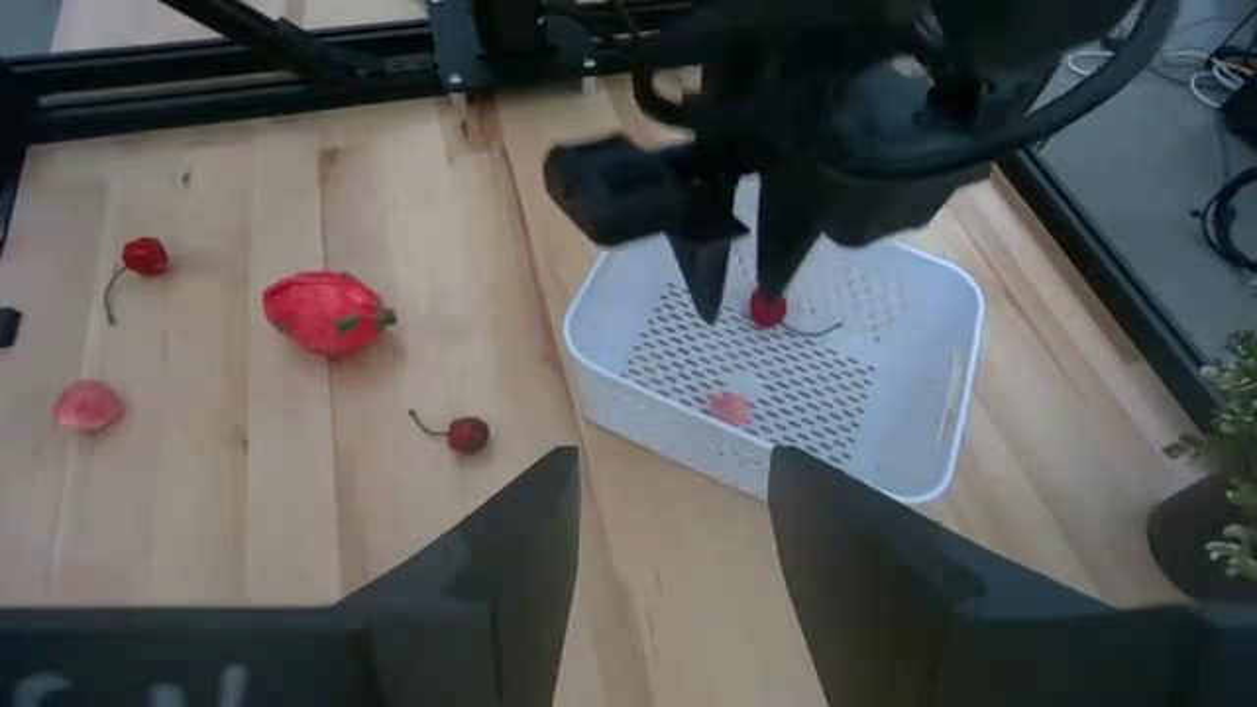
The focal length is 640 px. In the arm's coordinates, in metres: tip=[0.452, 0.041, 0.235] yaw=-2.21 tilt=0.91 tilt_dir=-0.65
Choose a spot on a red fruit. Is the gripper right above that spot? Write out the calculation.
Red fruit: pixel (328, 313)
Spot straight below the gripper: (635, 651)
Error right in the picture ~ -0.173 m
Error up in the picture ~ 0.168 m
Picture right, in the arm's axes = (cos(yaw), sin(yaw)) = (cos(-2.21), sin(-2.21)) = (-0.597, -0.803)
Picture up, in the arm's axes = (-sin(yaw), cos(yaw)) = (0.803, -0.597)
Move = error right * picture right + error up * picture up = -0.173 * (-0.597, -0.803) + 0.168 * (0.803, -0.597) = (0.238, 0.039) m
New position = tip + move = (0.452, 0.041) + (0.238, 0.039) = (0.690, 0.080) m
Length of the move = sqrt(0.238**2 + 0.039**2) = 0.241 m
Lined up (within 0.02 m)? 0.241 >= 0.02, so no
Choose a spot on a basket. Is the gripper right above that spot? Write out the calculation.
Basket: pixel (857, 391)
Spot straight below the gripper: (635, 651)
Error right in the picture ~ 0.138 m
Error up in the picture ~ 0.148 m
Picture right, in the arm's axes = (cos(yaw), sin(yaw)) = (cos(-2.21), sin(-2.21)) = (-0.597, -0.803)
Picture up, in the arm's axes = (-sin(yaw), cos(yaw)) = (0.803, -0.597)
Move = error right * picture right + error up * picture up = 0.138 * (-0.597, -0.803) + 0.148 * (0.803, -0.597) = (0.036, -0.199) m
New position = tip + move = (0.452, 0.041) + (0.036, -0.199) = (0.488, -0.158) m
Length of the move = sqrt(0.036**2 + (-0.199)**2) = 0.202 m
Lined up (within 0.02 m)? 0.202 >= 0.02, so no
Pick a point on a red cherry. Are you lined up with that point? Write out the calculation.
Red cherry: pixel (761, 317)
Spot straight below the gripper: (635, 651)
Error right in the picture ~ 0.081 m
Error up in the picture ~ 0.195 m
Picture right, in the arm's axes = (cos(yaw), sin(yaw)) = (cos(-2.21), sin(-2.21)) = (-0.597, -0.803)
Picture up, in the arm's axes = (-sin(yaw), cos(yaw)) = (0.803, -0.597)
Move = error right * picture right + error up * picture up = 0.081 * (-0.597, -0.803) + 0.195 * (0.803, -0.597) = (0.108, -0.181) m
New position = tip + move = (0.452, 0.041) + (0.108, -0.181) = (0.560, -0.140) m
Length of the move = sqrt(0.108**2 + (-0.181)**2) = 0.211 m
Lined up (within 0.02 m)? 0.211 >= 0.02, so no
